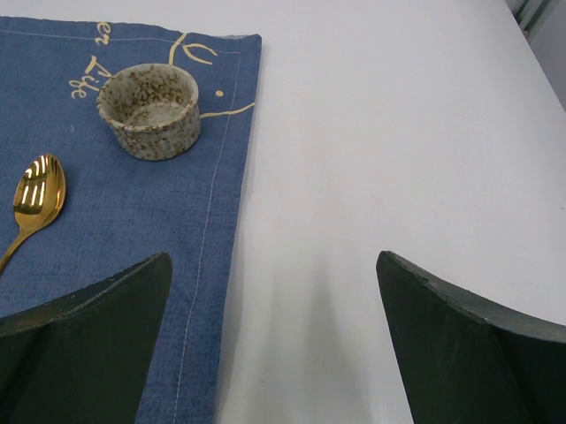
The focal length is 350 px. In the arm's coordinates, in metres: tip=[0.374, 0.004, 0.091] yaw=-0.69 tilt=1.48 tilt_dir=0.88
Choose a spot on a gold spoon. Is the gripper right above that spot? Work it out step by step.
Gold spoon: pixel (42, 187)
Going straight down, the gripper lands at: (271, 317)
Gap right in the picture ~ -0.156 m
Gap up in the picture ~ 0.077 m
Picture right, in the arm's axes = (cos(yaw), sin(yaw)) = (cos(-0.69), sin(-0.69)) = (0.771, -0.637)
Picture up, in the arm's axes = (-sin(yaw), cos(yaw)) = (0.637, 0.771)
Move = gap right * picture right + gap up * picture up = -0.156 * (0.771, -0.637) + 0.077 * (0.637, 0.771) = (-0.071, 0.159) m
Goal = tip + move = (0.374, 0.004) + (-0.071, 0.159) = (0.303, 0.163) m
Length of the move = sqrt((-0.071)**2 + 0.159**2) = 0.174 m
Lined up (within 0.02 m)? 0.174 >= 0.02, so no
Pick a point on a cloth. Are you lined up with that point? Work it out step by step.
Cloth: pixel (133, 208)
Going straight down, the gripper lands at: (271, 317)
Gap right in the picture ~ -0.097 m
Gap up in the picture ~ 0.072 m
Picture right, in the arm's axes = (cos(yaw), sin(yaw)) = (cos(-0.69), sin(-0.69)) = (0.771, -0.637)
Picture up, in the arm's axes = (-sin(yaw), cos(yaw)) = (0.637, 0.771)
Move = gap right * picture right + gap up * picture up = -0.097 * (0.771, -0.637) + 0.072 * (0.637, 0.771) = (-0.029, 0.117) m
Goal = tip + move = (0.374, 0.004) + (-0.029, 0.117) = (0.345, 0.121) m
Length of the move = sqrt((-0.029)**2 + 0.117**2) = 0.121 m
Lined up (within 0.02 m)? 0.121 >= 0.02, so no
